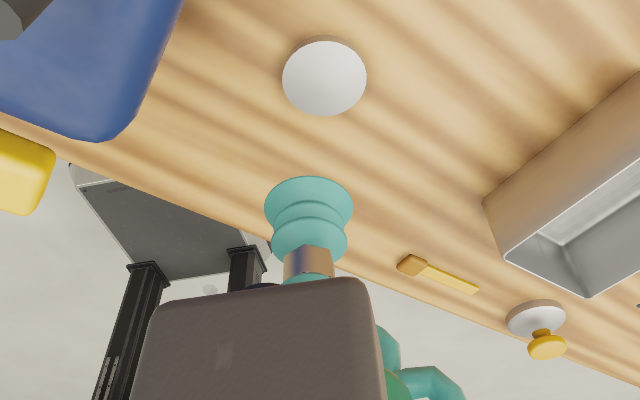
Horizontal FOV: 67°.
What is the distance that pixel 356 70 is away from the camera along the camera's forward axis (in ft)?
1.473

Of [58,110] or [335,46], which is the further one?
[335,46]

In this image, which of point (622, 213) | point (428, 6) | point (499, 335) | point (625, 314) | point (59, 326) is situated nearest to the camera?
point (428, 6)

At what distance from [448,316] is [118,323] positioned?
1538mm

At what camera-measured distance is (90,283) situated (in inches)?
82.12

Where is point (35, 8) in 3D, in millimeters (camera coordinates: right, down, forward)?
(-100, -67, 169)

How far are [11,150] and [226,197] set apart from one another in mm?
291

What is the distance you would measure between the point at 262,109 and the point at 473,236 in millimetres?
331

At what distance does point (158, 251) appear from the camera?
5.152ft

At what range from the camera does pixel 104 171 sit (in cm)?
54.2

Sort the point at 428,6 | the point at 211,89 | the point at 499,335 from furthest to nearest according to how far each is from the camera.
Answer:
the point at 499,335, the point at 211,89, the point at 428,6

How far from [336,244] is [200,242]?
1.479 meters

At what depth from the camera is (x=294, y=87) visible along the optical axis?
45.9 cm

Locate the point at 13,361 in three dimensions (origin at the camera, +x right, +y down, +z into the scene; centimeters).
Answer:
(-160.3, 84.5, 252.8)

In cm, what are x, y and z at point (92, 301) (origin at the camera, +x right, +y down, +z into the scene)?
(-102.5, 45.8, 217.8)

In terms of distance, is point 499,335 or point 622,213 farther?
point 499,335

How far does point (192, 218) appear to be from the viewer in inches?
57.82

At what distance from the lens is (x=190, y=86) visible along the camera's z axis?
0.471 meters

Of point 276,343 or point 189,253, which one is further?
point 189,253

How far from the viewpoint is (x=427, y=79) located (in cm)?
47.4

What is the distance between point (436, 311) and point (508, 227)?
189.0 cm

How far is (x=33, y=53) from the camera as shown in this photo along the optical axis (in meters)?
0.252

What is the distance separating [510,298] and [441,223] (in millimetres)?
220
